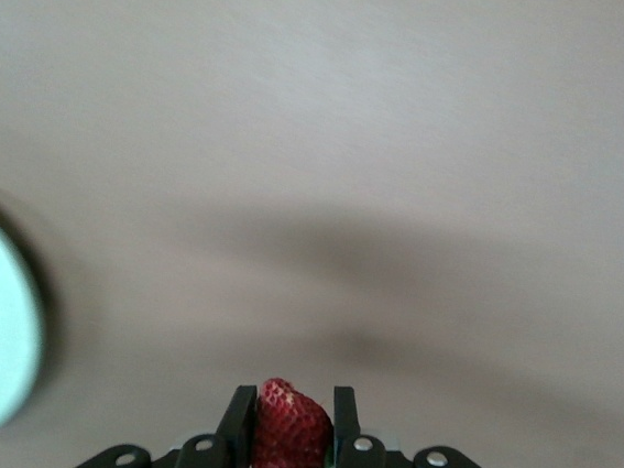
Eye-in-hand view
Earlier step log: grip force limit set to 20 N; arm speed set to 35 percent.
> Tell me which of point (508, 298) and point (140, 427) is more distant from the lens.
Point (140, 427), I'd say.
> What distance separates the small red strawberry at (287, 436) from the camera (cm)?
That's 14.2 centimeters.
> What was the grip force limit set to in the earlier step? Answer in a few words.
20 N
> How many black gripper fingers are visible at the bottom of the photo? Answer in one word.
Two
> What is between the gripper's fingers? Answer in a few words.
A red strawberry
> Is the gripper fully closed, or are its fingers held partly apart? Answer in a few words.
Held partly apart
